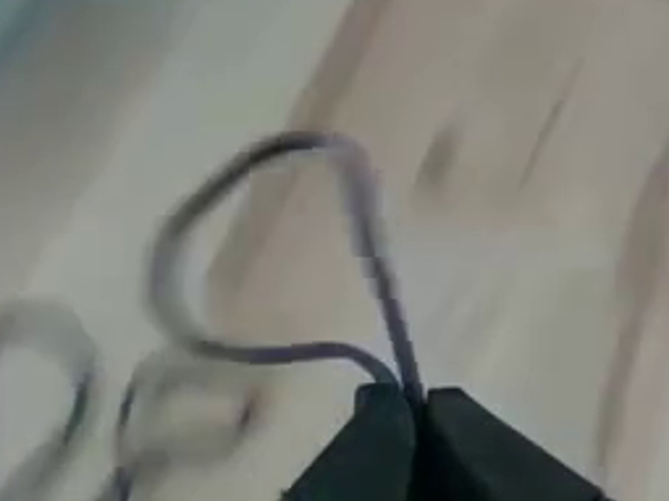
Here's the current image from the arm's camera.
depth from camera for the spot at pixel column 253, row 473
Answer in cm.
Roughly 21.7 cm from the viewpoint.
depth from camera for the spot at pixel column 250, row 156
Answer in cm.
Close to 26.0 cm.
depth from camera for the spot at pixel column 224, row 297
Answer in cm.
It's roughly 23.9 cm from the lens.
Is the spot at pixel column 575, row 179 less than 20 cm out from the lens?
no
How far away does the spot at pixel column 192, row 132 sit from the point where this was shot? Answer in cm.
I'd say 26.3 cm.
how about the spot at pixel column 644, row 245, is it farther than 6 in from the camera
yes
